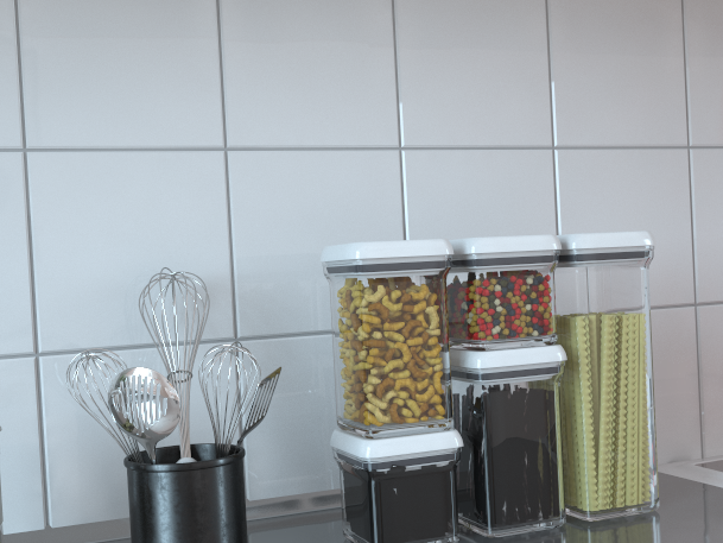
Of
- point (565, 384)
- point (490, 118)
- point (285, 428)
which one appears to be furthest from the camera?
point (490, 118)

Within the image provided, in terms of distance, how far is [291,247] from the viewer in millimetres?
1057

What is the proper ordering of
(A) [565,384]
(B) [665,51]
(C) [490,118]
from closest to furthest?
(A) [565,384], (C) [490,118], (B) [665,51]

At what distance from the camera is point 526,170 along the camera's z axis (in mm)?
1160

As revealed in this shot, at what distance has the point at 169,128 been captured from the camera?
3.33 feet

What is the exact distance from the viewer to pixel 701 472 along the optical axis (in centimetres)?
114

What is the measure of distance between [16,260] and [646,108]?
0.72 metres

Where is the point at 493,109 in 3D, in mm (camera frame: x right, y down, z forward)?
(143, -175, 1145)

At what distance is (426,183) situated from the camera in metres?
1.11

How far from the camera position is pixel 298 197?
1061 millimetres

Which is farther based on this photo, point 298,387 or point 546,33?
point 546,33

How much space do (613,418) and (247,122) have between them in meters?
0.45

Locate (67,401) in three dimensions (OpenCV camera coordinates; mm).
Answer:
(-272, 120, 975)

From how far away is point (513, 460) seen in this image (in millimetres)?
908

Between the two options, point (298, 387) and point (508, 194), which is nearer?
point (298, 387)

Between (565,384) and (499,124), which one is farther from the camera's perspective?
(499,124)

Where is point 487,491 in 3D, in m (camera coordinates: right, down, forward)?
(0.11, 0.19, 0.90)

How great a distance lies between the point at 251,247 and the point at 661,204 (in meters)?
0.50

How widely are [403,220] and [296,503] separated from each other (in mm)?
311

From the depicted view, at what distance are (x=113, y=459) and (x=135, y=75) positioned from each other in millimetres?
362

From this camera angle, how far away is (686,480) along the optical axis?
1.09 metres

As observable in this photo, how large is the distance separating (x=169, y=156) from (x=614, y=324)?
17.6 inches

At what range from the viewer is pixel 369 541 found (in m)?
0.87
